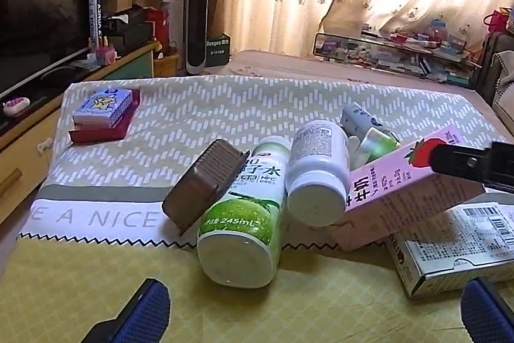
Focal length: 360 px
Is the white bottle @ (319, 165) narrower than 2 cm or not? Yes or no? no
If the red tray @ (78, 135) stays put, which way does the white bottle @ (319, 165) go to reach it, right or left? left
